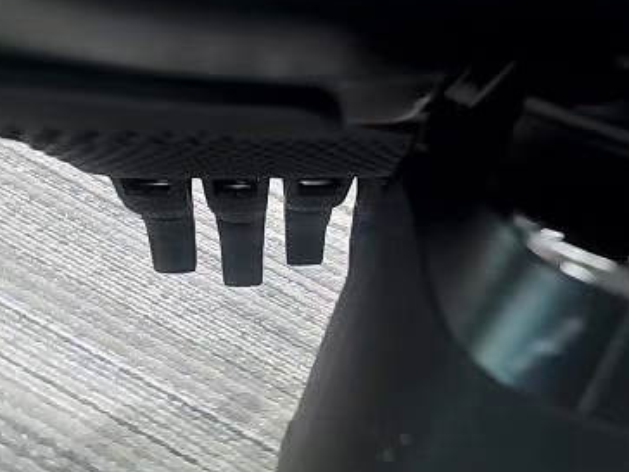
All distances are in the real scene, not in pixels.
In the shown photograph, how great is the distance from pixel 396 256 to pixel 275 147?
2.6 cm

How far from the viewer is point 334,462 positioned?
6.8 cm

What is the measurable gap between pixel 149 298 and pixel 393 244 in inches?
7.68

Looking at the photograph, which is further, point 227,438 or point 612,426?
point 227,438

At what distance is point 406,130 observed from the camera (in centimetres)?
7.0

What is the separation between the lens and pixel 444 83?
60 millimetres

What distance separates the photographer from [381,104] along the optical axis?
0.064m

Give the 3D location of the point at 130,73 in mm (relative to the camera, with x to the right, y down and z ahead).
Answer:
(-20, -18, 57)

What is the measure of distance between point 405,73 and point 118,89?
32mm

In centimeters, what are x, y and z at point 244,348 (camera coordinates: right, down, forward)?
(-3.2, 5.0, 23.5)

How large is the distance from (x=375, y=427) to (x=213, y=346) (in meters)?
0.177

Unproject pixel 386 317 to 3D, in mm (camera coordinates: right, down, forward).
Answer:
(8, 9, 61)

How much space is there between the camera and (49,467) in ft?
0.571

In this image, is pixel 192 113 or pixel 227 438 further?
pixel 227 438

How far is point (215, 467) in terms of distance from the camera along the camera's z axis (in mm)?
193

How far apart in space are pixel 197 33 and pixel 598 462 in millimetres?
58

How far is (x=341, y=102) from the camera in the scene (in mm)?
63

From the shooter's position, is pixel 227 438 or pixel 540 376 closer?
pixel 540 376

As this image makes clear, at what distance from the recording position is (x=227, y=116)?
66mm

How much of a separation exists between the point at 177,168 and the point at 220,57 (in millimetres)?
35

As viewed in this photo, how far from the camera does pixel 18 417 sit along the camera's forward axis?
0.596 feet
